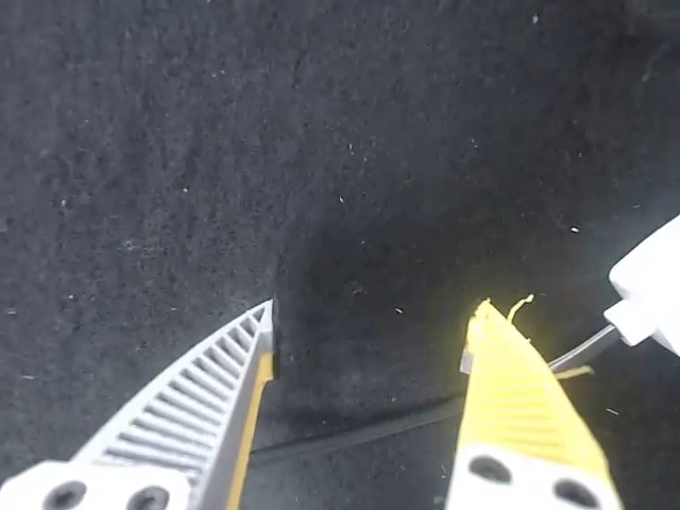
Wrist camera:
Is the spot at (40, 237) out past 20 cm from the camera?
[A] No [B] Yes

[A]

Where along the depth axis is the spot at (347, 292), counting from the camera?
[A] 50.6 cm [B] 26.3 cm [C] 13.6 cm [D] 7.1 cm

[C]

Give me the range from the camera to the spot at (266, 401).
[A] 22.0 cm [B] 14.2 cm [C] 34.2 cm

[B]

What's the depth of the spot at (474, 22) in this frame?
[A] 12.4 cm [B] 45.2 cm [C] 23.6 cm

[A]

